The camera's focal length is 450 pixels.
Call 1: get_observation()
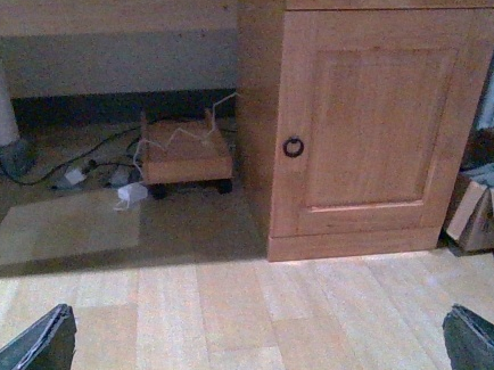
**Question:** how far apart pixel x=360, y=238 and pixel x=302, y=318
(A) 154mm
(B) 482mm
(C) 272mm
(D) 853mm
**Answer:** C

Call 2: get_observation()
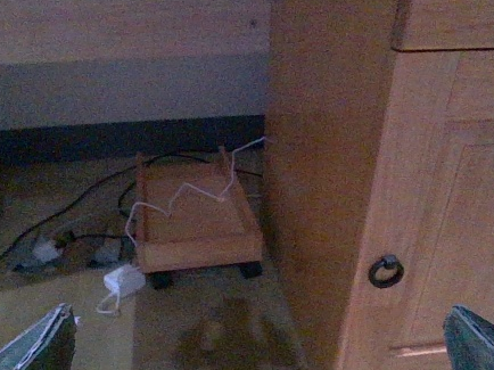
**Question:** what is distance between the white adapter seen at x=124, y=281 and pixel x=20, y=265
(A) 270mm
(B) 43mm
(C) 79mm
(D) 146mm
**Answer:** A

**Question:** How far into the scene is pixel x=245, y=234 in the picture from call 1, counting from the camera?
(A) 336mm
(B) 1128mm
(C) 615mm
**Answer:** B

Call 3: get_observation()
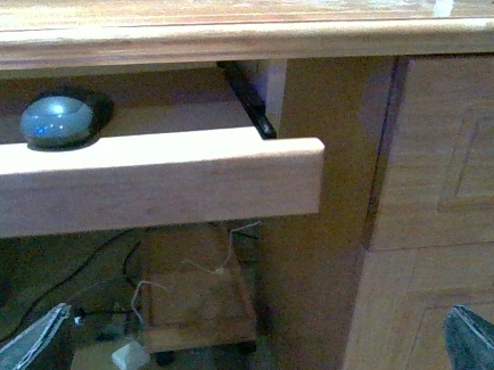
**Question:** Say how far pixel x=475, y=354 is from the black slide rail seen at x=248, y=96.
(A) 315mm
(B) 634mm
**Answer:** A

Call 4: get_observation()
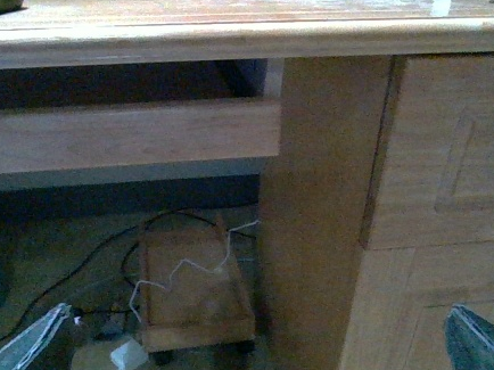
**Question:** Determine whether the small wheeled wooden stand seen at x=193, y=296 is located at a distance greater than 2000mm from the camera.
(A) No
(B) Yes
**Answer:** A

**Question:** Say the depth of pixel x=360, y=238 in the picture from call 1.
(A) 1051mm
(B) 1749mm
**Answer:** A

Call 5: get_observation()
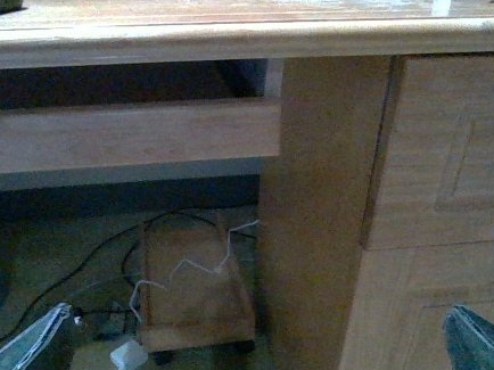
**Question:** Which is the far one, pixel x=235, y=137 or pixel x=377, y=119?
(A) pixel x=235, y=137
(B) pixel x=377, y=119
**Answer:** B

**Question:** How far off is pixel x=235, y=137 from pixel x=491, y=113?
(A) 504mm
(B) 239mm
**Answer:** B

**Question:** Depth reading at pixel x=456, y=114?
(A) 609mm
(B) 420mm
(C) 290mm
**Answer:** B

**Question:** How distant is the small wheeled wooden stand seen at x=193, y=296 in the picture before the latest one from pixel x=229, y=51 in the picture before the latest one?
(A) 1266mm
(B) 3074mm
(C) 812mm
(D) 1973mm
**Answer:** C

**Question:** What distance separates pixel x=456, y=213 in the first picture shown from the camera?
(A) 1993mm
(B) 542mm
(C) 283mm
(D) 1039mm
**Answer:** D

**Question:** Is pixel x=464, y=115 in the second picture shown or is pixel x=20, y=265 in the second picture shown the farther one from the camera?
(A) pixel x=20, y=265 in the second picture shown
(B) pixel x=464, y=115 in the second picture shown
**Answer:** A

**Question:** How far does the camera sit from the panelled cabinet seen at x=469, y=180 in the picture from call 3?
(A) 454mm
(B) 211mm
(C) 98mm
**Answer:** A

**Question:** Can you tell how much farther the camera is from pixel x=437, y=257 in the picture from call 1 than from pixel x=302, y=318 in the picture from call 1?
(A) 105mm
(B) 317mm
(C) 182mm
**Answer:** C

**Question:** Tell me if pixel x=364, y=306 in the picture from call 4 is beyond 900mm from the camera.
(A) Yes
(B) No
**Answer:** B

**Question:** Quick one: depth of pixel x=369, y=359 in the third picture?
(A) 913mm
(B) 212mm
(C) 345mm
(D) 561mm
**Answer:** D

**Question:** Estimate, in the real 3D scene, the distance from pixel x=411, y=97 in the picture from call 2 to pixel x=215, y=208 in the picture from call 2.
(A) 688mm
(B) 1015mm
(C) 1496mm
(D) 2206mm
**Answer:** A

